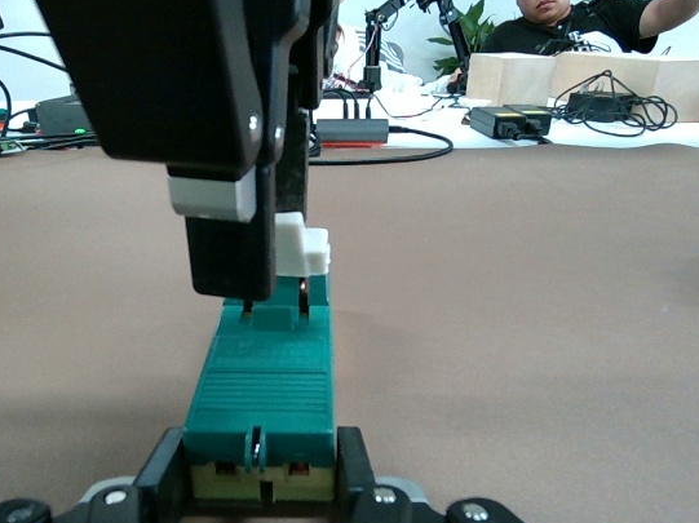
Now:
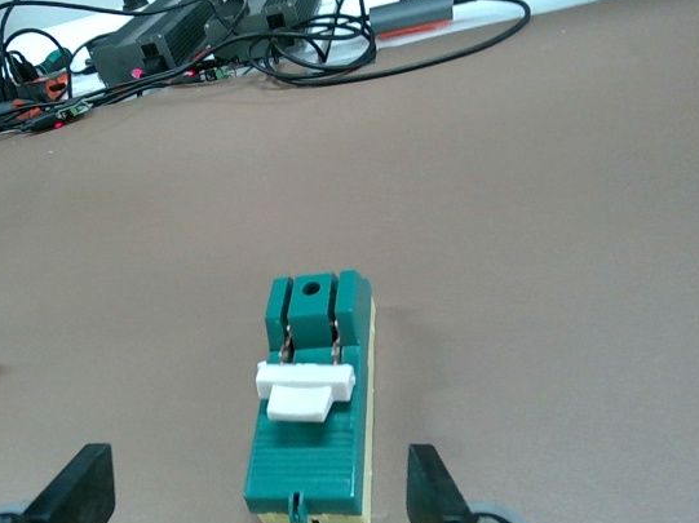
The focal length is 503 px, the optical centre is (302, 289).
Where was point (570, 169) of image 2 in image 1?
[504, 236]
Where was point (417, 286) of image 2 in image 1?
[371, 299]
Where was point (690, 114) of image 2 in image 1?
[593, 214]
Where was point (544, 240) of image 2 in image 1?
[490, 277]
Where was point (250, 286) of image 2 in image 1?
[187, 287]
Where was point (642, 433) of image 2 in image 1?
[617, 419]
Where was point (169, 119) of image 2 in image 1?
[110, 167]
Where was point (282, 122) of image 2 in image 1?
hidden
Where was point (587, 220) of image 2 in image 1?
[526, 267]
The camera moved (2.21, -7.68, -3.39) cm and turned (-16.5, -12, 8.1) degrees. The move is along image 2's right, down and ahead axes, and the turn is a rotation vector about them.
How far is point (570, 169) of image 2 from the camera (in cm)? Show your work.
In image 1: (504, 236)
Lens distortion: small
Corrected for the turn = (504, 236) rotated by (16.5, 12, -8.1) degrees = (643, 19)
Disparity in y = 19 - 169 = -150 px
Pixels from centre = 19 - 289 = -270 px
Depth = (focal length * move down - pixels from centre * move ahead) / disparity = (503 * (-7.68) - (-270) * (-3.39)) / (-150) = (-3863.04 - 915.3) / (-150) = -4778.34 / (-150) = 31.9 cm
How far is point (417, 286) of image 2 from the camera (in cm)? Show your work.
In image 1: (371, 299)
Lens distortion: small
Corrected for the turn = (371, 299) rotated by (16.5, 12, -8.1) degrees = (479, 128)
Disparity in y = 128 - 286 = -158 px
Pixels from centre = 128 - 289 = -161 px
Depth = (focal length * move down - pixels from centre * move ahead) / disparity = (503 * (-7.68) - (-161) * (-3.39)) / (-158) = (-3863.04 - 545.79) / (-158) = -4408.83 / (-158) = 27.9 cm
